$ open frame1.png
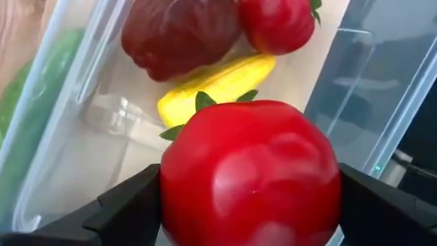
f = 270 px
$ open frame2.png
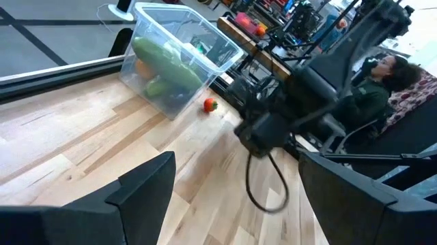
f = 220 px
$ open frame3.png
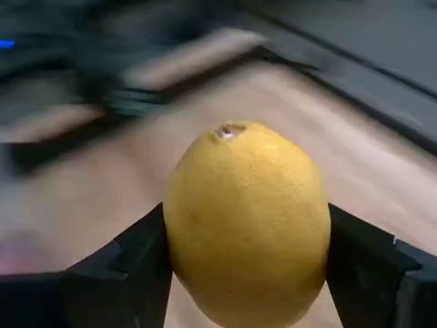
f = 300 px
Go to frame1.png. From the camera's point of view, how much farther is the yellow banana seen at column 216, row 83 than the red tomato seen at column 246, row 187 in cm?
approximately 15.2 cm
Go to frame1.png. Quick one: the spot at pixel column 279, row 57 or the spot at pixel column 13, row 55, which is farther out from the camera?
the spot at pixel column 279, row 57
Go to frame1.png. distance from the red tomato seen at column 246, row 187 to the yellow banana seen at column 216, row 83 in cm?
approximately 16.0 cm
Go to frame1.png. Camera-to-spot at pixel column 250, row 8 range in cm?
approximately 22.5 cm
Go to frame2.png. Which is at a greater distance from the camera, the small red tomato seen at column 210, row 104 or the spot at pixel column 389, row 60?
the spot at pixel column 389, row 60
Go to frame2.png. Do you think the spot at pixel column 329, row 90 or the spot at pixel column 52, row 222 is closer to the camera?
the spot at pixel column 52, row 222
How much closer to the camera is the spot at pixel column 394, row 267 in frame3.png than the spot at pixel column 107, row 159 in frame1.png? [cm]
20.0 cm
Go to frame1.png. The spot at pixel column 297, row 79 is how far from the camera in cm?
approximately 31.6 cm
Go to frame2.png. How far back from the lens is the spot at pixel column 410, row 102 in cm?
approximately 343.3 cm
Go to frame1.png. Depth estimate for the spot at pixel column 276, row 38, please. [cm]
approximately 23.8 cm
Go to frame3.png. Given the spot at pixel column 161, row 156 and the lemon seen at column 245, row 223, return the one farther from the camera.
the spot at pixel column 161, row 156
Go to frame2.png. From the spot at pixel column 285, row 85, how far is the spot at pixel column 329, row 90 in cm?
approximately 6.3 cm
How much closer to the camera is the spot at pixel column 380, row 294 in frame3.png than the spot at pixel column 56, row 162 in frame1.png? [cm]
17.8 cm
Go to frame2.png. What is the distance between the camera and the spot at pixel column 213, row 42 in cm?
approximately 58.3 cm
